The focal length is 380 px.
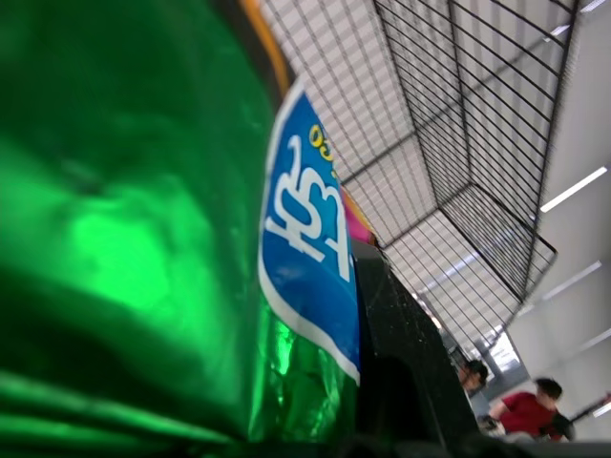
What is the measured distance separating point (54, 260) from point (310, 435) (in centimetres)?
4.7

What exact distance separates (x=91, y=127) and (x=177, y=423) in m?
0.043

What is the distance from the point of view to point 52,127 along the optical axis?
0.048 m

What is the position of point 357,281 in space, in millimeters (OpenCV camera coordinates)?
(10, 10, 76)

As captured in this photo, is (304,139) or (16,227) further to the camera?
(304,139)

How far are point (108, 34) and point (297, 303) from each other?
1.96 inches

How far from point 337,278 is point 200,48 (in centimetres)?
4.5

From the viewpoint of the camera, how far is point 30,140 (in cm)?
4.6

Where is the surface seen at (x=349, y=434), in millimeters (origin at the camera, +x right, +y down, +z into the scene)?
(8, 35, 65)

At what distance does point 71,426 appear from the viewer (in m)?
0.046

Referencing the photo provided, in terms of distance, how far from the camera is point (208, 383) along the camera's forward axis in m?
0.054

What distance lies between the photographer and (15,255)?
0.142 feet

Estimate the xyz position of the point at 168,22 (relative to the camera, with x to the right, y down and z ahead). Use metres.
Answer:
(-0.021, -0.032, 0.057)

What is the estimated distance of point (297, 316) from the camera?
2.54 inches

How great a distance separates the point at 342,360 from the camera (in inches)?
2.53

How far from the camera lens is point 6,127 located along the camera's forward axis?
0.045 m

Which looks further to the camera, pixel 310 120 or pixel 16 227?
pixel 310 120

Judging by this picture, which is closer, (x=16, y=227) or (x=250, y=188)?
(x=16, y=227)

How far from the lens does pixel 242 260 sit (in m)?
0.060
